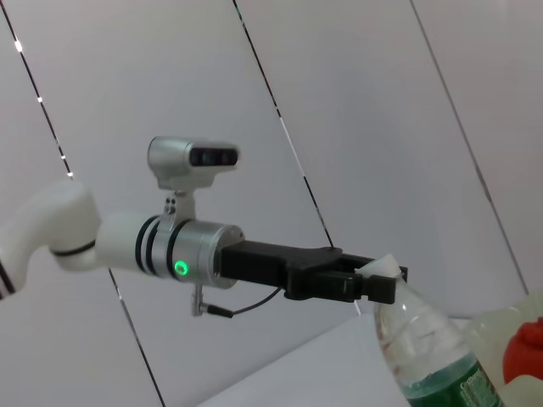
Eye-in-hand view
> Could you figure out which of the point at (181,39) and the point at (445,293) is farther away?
The point at (181,39), by depth.
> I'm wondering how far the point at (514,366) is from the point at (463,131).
That's roughly 30.8 cm.
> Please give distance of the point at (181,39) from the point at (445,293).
They're about 68.3 cm apart.
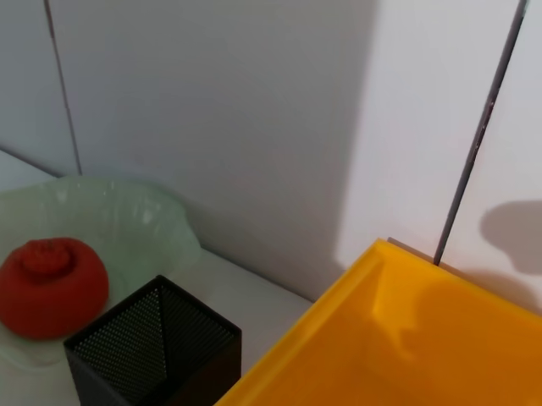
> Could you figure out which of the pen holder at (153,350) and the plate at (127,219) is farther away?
The plate, by depth.
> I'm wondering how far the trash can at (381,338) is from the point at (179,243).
That's roughly 19.7 cm.
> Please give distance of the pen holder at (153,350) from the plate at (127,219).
They're about 17.8 cm apart.
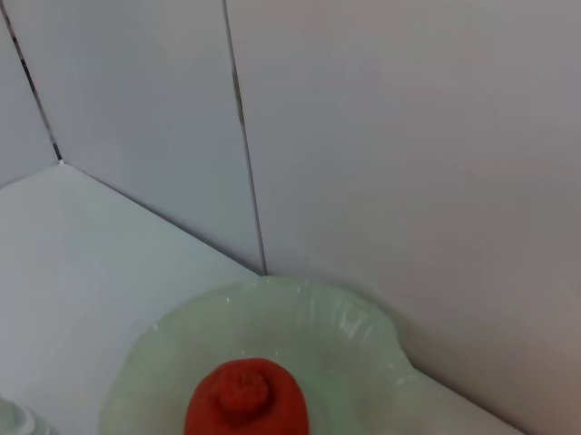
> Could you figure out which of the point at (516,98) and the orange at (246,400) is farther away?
The orange at (246,400), by depth.
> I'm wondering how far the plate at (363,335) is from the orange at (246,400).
That's roughly 11.2 cm.
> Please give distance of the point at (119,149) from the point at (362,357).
They're about 39.3 cm apart.
